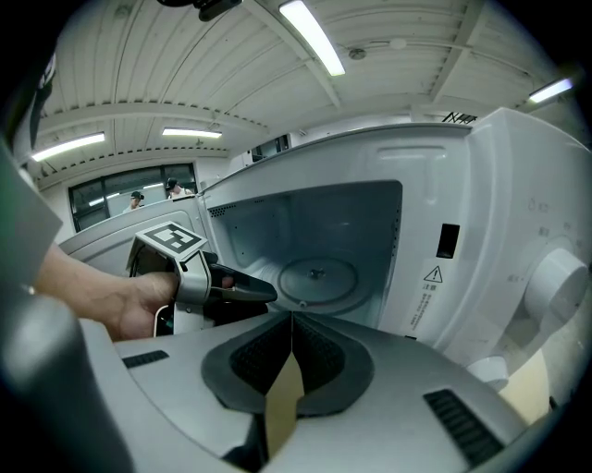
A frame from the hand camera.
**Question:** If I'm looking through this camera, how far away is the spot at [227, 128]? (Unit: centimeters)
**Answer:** 249.0 cm

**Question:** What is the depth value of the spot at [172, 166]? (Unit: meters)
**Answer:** 2.939 m

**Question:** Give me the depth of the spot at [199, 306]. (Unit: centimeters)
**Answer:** 11.0 cm

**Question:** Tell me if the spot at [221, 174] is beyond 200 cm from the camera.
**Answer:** yep

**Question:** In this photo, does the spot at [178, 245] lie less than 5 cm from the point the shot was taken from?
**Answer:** nope

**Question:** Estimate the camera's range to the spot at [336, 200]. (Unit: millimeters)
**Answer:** 315 mm

